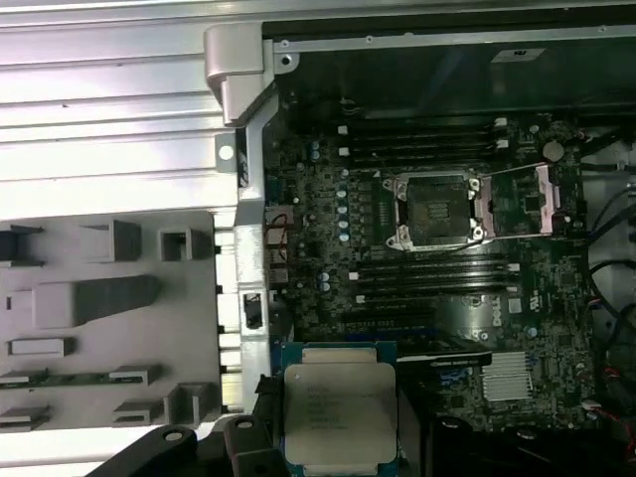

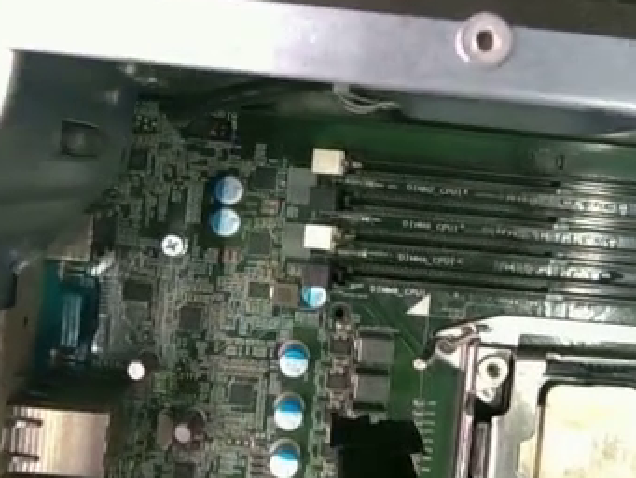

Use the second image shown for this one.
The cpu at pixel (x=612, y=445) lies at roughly 219 mm from the camera.
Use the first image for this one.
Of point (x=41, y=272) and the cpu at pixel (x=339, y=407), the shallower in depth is the cpu at pixel (x=339, y=407).
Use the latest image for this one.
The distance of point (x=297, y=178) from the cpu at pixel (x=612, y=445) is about 121 mm.
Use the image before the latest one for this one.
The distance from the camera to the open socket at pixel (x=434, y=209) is 375 mm.
